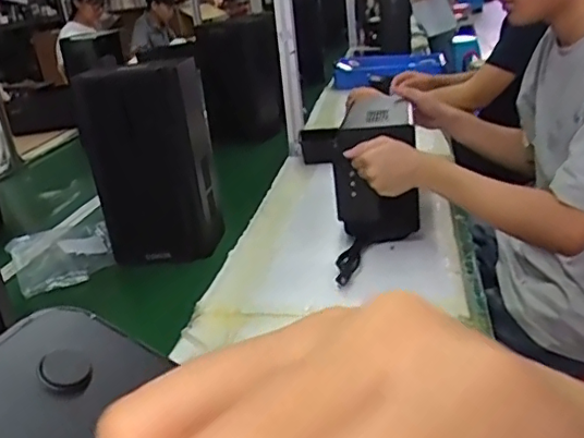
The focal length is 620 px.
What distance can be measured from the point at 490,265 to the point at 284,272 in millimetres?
433

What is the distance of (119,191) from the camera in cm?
110.3

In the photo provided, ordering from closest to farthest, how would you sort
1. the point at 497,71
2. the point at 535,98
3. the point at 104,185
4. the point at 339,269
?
the point at 339,269
the point at 104,185
the point at 535,98
the point at 497,71

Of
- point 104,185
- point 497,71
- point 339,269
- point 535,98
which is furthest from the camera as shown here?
point 497,71

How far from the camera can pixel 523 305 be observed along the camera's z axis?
1069 mm

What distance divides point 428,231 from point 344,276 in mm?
227

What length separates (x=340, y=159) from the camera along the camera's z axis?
105.5 centimetres

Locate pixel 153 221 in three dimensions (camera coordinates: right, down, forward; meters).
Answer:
(-0.249, 0.005, 1.109)

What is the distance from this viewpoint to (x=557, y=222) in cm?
94.4

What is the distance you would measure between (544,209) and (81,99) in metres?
0.779

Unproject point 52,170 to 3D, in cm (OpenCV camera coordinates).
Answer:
(-77.4, -15.7, 200.1)

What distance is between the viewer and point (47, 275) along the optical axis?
112.9 centimetres

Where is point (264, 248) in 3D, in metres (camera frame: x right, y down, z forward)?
(-0.049, 0.052, 1.082)

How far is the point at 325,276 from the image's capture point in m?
1.003

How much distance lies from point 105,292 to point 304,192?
0.579 metres

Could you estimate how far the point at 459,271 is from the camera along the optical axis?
99.1cm

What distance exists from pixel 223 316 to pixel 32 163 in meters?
1.310

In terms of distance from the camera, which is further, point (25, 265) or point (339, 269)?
point (25, 265)

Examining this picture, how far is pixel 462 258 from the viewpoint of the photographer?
1044 mm

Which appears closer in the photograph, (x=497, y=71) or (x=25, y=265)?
(x=25, y=265)

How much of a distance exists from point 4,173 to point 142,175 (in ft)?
3.216

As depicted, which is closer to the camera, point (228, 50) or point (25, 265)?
point (25, 265)

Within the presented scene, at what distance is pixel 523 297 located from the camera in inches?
42.25
